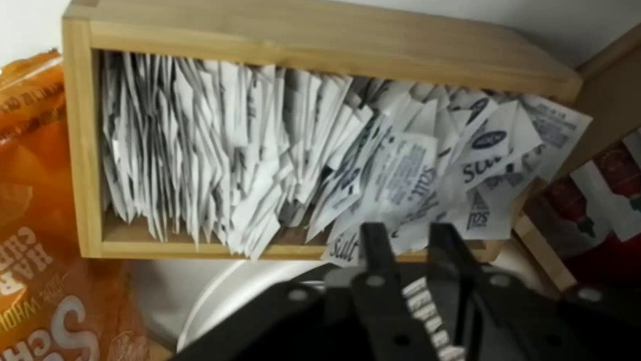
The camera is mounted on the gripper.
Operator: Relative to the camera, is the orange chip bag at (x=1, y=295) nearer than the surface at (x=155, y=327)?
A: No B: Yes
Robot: B
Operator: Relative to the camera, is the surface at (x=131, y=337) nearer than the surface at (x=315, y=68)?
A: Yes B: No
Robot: B
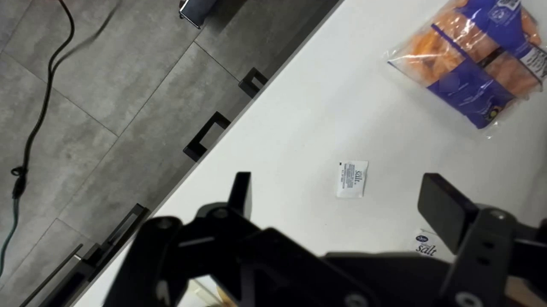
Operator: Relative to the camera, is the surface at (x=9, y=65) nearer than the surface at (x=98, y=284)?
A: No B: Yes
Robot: A
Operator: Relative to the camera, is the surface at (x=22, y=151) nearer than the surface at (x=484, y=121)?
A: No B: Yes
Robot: A
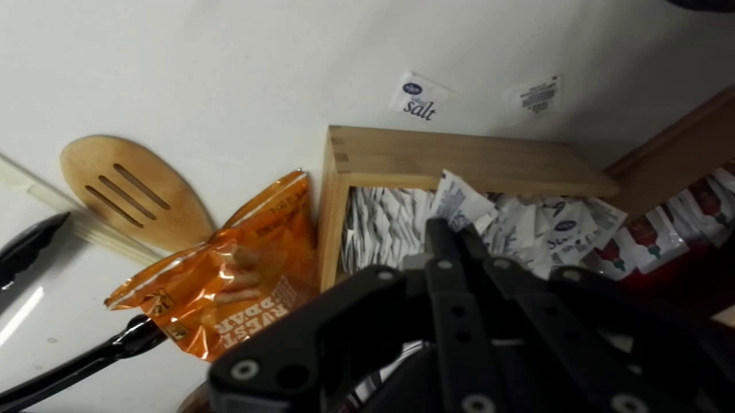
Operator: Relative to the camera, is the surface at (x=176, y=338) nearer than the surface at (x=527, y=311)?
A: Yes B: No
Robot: B
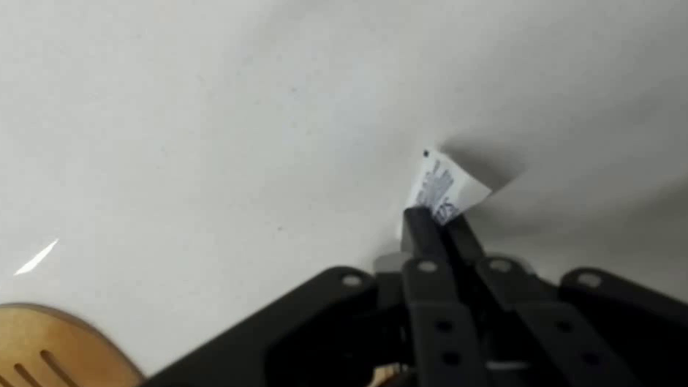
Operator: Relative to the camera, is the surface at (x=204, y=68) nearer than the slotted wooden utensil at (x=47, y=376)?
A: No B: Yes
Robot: B
